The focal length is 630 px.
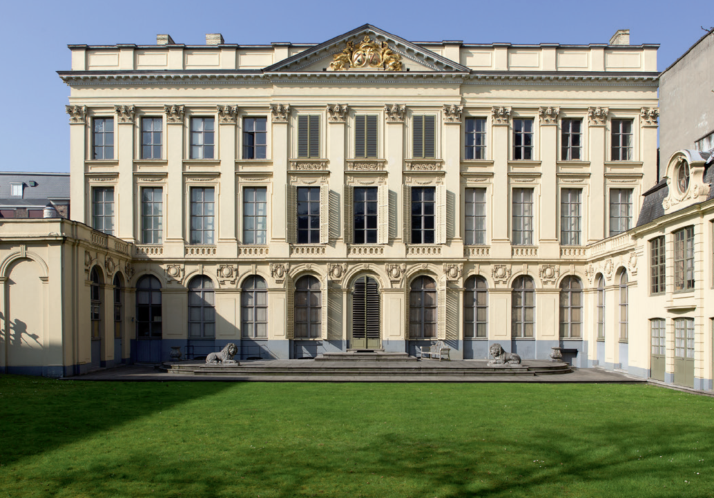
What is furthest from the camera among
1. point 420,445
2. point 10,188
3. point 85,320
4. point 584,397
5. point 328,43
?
point 10,188

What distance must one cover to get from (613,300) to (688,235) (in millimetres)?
7833

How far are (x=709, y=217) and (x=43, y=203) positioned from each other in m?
40.0

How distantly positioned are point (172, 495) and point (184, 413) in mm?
7668

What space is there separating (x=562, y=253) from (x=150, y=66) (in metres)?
25.0

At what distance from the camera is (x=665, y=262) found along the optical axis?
82.4 ft

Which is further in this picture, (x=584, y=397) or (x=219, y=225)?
(x=219, y=225)

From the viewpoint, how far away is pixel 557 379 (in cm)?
2673

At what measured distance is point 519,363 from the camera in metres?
29.5

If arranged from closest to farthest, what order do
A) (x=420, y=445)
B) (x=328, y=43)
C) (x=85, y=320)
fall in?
(x=420, y=445) → (x=85, y=320) → (x=328, y=43)

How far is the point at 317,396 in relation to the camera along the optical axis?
21.0 metres

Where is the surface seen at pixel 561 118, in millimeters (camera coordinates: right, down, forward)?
(11369, -7247, 35250)

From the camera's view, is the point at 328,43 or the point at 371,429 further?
the point at 328,43

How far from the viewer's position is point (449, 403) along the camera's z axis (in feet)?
64.3

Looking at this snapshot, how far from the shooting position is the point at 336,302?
34.2m

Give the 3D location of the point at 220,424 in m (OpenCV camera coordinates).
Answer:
(-3.41, 4.38, 15.85)

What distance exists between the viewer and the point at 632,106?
35031 mm

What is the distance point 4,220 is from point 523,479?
24.0 metres

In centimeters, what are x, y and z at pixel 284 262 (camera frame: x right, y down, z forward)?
(-393, 71, 3428)

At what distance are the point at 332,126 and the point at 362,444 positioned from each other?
23.9 meters

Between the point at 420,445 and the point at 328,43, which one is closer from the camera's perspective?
the point at 420,445

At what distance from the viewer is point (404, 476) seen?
11.2 meters

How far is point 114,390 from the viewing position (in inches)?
878
